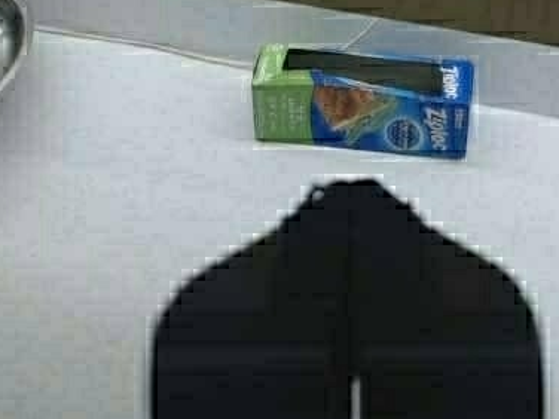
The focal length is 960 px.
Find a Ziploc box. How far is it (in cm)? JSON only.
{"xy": [333, 98], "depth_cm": 74.5}
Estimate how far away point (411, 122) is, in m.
0.749
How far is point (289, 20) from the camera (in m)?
0.783
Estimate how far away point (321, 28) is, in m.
0.780
